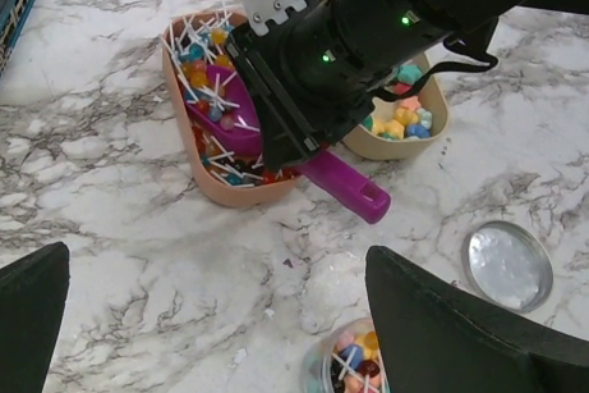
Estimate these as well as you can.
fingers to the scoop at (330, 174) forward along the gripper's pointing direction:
172 mm
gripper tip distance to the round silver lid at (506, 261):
408 mm
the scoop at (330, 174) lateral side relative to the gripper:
right
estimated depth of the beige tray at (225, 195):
420 mm
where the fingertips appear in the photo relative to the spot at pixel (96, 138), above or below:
below
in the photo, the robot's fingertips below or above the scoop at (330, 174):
below
